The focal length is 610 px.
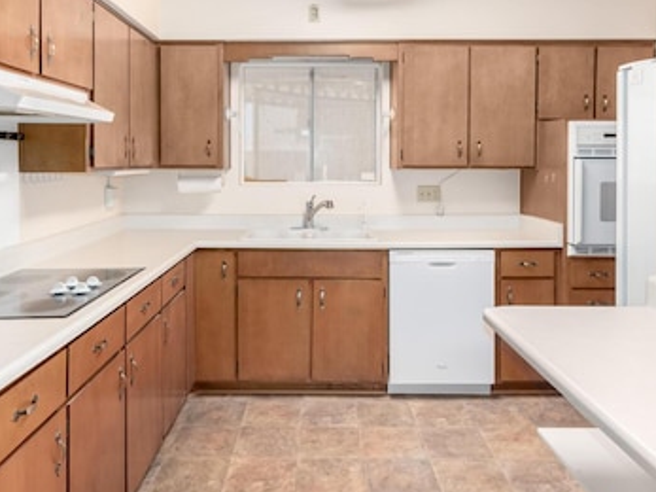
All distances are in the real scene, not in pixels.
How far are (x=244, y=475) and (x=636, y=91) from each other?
2361mm

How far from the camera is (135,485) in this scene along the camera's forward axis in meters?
2.57

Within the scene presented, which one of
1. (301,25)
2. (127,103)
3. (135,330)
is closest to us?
(135,330)

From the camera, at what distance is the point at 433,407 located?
371cm

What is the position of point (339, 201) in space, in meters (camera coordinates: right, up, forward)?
(0.08, 0.32, 4.24)

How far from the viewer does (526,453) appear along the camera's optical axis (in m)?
3.16

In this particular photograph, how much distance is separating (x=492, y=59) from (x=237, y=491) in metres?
2.90

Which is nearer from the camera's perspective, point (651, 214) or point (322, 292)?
point (651, 214)

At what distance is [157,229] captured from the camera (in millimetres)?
4175

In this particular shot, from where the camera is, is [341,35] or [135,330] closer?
[135,330]

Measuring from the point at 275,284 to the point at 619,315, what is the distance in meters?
2.21

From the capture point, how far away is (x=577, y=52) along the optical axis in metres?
3.90

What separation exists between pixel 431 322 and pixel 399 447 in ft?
2.77

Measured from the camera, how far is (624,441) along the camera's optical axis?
106 centimetres

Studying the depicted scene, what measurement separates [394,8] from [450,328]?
206cm

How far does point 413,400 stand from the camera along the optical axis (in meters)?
3.80

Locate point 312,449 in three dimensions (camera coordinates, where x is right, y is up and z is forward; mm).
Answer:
(-78, -994, 3152)

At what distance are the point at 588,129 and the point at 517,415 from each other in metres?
1.66

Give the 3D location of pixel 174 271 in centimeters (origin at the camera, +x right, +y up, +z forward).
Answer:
(-80, -12, 319)

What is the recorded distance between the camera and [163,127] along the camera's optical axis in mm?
3887

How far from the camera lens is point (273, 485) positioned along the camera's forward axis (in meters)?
2.81

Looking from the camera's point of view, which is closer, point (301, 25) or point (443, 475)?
point (443, 475)

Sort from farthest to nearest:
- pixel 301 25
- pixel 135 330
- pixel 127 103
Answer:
1. pixel 301 25
2. pixel 127 103
3. pixel 135 330
